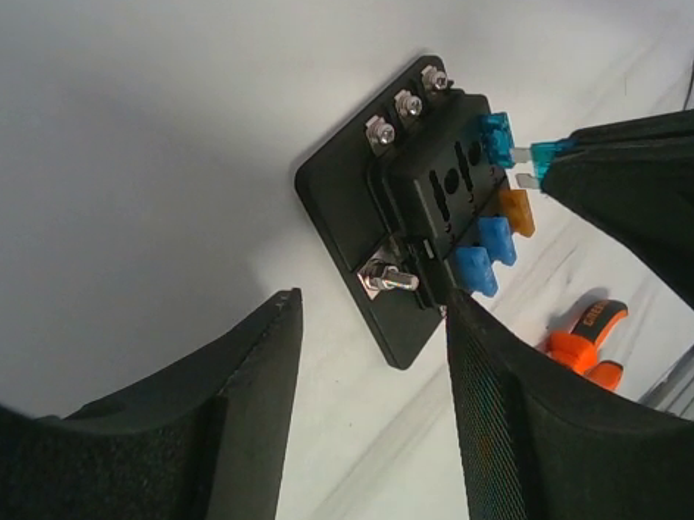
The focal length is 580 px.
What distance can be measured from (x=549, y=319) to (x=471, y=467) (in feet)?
0.65

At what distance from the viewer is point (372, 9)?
162mm

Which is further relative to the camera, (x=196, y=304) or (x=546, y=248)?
(x=546, y=248)

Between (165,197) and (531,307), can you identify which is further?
(531,307)

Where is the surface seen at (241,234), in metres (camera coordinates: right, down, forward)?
(-0.026, -0.007, 0.144)

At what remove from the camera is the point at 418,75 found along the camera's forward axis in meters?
0.18

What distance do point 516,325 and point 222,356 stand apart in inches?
7.67

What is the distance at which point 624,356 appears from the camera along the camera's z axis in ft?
1.33

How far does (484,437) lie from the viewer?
0.10 m

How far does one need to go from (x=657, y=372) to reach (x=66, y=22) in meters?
0.53

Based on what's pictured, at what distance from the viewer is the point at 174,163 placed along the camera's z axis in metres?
0.13

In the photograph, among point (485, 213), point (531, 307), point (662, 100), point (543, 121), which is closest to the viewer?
point (485, 213)

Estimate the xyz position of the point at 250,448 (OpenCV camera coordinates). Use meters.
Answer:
(-0.016, 0.031, 0.097)

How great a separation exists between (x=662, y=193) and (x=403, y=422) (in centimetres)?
12.3

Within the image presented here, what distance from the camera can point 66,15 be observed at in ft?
0.35

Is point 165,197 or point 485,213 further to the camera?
point 485,213

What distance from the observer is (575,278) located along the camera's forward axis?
311 millimetres

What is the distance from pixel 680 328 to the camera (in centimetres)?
53.0

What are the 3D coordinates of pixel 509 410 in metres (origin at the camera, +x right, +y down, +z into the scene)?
(0.023, 0.021, 0.080)

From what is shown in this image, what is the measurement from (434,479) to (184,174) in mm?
167

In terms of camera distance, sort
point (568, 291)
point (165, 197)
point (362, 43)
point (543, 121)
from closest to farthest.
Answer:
point (165, 197)
point (362, 43)
point (543, 121)
point (568, 291)

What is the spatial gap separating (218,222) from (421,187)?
57mm

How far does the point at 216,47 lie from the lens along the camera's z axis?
0.13 m
